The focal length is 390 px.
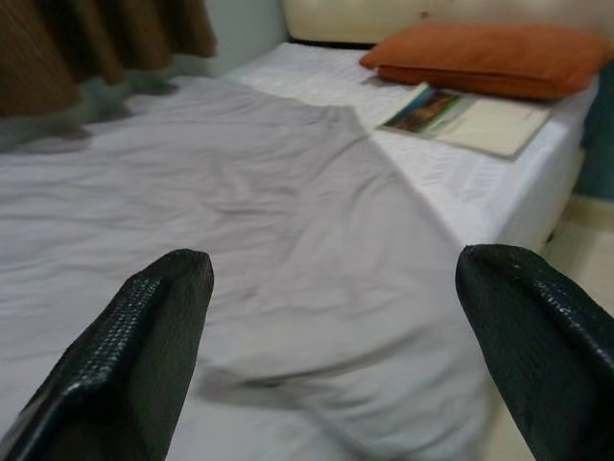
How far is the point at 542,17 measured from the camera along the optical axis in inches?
34.22

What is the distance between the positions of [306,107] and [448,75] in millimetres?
319

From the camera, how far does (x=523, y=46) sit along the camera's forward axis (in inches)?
30.35

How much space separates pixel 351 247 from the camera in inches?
18.69

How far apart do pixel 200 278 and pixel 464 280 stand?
66 millimetres

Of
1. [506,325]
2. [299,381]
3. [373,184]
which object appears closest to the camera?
[506,325]

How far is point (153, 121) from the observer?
922 mm

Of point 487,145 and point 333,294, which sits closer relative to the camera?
point 333,294

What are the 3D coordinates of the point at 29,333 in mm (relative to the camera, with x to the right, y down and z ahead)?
(-348, 129, 481)

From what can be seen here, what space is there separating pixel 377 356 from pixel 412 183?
35.1 centimetres

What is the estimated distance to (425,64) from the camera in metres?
0.86

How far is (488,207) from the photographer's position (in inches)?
22.98

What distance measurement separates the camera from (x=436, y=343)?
386 mm

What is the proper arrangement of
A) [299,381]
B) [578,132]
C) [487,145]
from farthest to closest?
1. [578,132]
2. [487,145]
3. [299,381]

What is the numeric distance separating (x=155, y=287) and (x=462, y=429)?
39.7cm

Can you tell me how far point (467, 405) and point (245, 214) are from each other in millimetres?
403

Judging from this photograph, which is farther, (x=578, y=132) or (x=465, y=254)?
(x=578, y=132)

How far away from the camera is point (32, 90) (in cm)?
79.1

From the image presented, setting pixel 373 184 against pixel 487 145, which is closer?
pixel 373 184

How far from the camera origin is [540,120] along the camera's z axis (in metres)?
0.75

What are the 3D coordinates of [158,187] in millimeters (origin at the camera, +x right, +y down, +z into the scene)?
(-287, -80, 741)

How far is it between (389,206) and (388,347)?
0.666 feet

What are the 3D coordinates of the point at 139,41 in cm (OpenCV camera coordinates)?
(-40.7, -45.0, 92.7)
